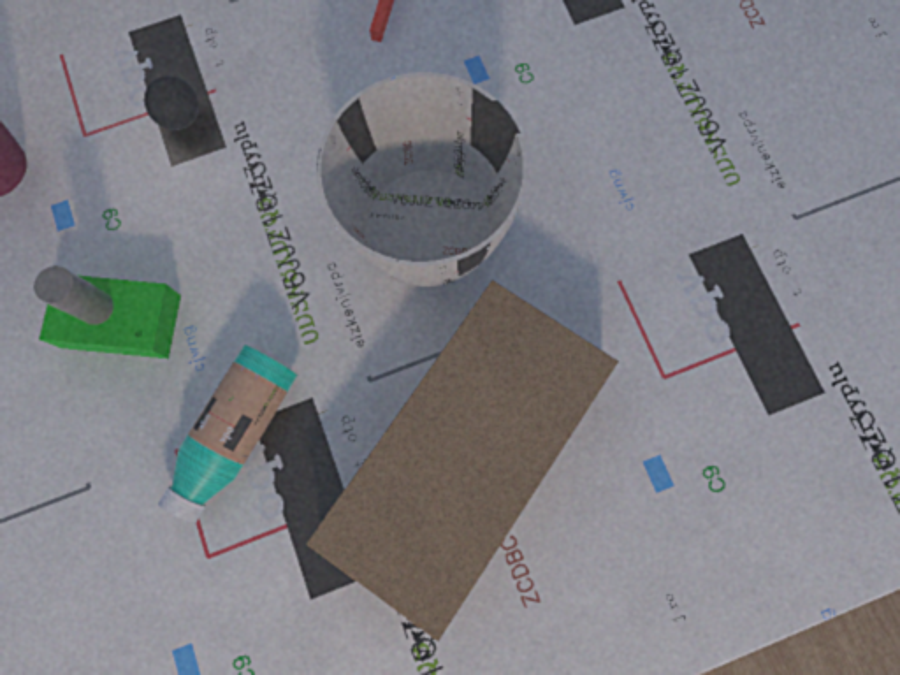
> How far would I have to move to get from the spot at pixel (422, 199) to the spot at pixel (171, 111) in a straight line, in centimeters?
21
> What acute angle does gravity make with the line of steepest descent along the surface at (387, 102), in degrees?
7
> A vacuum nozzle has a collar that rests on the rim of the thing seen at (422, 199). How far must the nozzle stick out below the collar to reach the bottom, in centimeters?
10
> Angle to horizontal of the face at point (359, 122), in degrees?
83
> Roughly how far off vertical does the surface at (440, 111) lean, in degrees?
9
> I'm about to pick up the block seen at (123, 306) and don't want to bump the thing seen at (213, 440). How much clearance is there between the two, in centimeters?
6
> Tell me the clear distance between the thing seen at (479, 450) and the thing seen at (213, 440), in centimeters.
8
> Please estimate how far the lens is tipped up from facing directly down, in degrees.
14
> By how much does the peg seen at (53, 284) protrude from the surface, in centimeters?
6
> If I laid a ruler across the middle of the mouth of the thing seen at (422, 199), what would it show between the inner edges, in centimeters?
14
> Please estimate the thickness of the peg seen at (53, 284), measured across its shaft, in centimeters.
3
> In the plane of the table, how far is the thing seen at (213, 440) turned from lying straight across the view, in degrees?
61
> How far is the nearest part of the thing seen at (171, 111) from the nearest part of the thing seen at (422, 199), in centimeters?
15
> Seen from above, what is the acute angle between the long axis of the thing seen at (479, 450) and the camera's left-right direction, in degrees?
56
